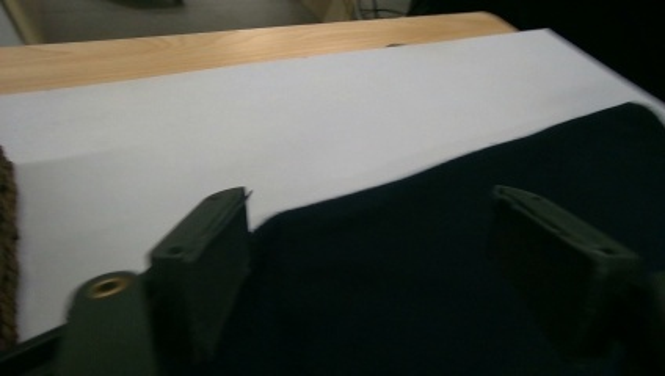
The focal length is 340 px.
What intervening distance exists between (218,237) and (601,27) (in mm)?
1014

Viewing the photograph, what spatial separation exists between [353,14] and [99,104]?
1.594 meters

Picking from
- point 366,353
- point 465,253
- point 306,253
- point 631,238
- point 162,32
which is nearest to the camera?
point 366,353

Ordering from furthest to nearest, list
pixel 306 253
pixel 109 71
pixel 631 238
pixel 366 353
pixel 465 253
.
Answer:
pixel 109 71, pixel 631 238, pixel 465 253, pixel 306 253, pixel 366 353

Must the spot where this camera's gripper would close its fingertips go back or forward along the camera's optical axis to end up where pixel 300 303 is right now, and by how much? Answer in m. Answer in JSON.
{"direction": "forward", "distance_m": 0.056}

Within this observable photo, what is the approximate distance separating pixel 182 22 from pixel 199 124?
1.485m

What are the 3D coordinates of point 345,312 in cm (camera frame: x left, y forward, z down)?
(-0.7, 17.2, 6.3)

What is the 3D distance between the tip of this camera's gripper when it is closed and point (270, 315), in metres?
0.084

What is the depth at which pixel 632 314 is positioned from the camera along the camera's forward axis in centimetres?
6.2

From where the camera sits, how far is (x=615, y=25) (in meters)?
0.742

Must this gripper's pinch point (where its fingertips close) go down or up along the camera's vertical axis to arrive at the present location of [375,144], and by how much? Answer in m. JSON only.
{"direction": "up", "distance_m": 0.040}

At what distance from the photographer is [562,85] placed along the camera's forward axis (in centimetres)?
39.6

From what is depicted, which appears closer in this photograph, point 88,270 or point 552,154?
point 88,270

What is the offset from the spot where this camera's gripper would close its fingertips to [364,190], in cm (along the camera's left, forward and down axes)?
(-1.1, 10.9, -0.5)

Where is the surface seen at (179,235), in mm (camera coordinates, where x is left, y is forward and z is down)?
(32, 71, 10)

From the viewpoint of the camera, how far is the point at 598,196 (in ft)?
0.888

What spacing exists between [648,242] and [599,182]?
5.6 cm

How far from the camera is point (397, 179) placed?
24.6 cm

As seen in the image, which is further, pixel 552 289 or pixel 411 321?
pixel 411 321

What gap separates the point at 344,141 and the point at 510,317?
0.520 ft

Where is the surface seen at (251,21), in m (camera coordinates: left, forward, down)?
(0.373, 1.573, -0.775)

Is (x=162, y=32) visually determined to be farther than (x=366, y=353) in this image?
Yes

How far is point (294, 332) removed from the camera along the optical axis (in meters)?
0.160

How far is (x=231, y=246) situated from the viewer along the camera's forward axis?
0.082 m

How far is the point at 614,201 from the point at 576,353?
0.269 metres

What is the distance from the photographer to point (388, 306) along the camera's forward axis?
0.179 metres

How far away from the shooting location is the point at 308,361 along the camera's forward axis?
155 mm
